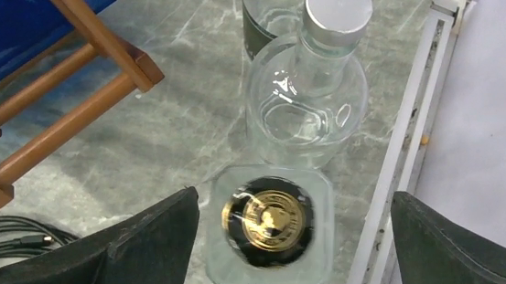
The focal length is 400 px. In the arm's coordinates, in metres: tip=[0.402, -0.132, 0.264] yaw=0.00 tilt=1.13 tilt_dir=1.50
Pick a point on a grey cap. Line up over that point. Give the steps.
Grey cap: at (337, 5)
Spot straight below the gripper: (268, 232)
Offset right in the picture ≈ 0.022 m
Offset up in the picture ≈ 0.094 m
Picture right, in the arm's axes = (cos(yaw), sin(yaw)) = (cos(0.00), sin(0.00)) = (1.000, 0.000)
Picture up, in the arm's axes = (-sin(yaw), cos(yaw)) = (0.000, 1.000)
Move = offset right × picture right + offset up × picture up = 0.022 × (1.000, 0.000) + 0.094 × (0.000, 1.000) = (0.022, 0.094) m
New position = tip + move = (0.402, -0.132) + (0.022, 0.094) = (0.424, -0.038) m
Length of the move = √(0.022² + 0.094²) = 0.097 m
Already lined up (within 0.02 m)? 0.097 ≥ 0.02, so no
